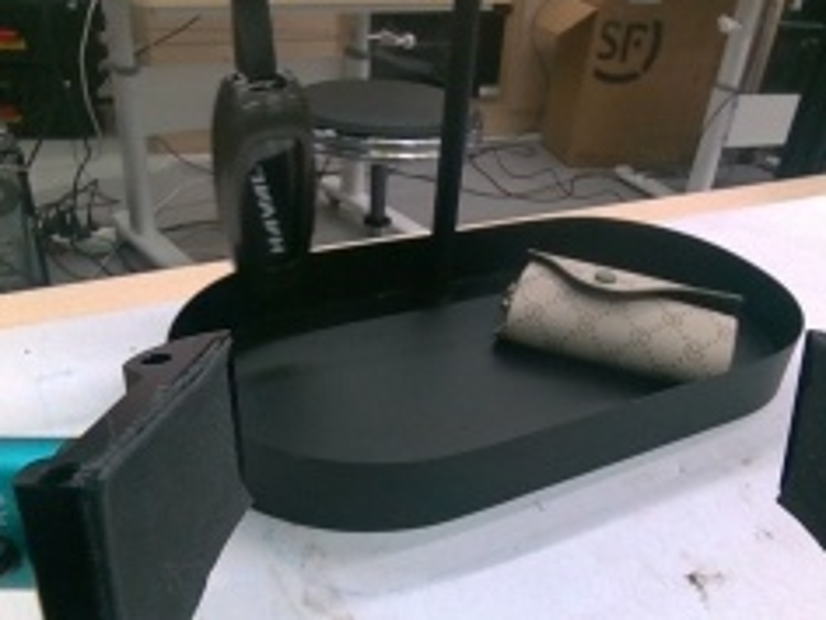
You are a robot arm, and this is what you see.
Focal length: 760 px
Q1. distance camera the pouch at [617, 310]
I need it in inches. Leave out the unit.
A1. 14

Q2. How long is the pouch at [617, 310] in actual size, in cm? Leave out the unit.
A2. 10

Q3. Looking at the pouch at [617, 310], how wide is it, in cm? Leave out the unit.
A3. 4

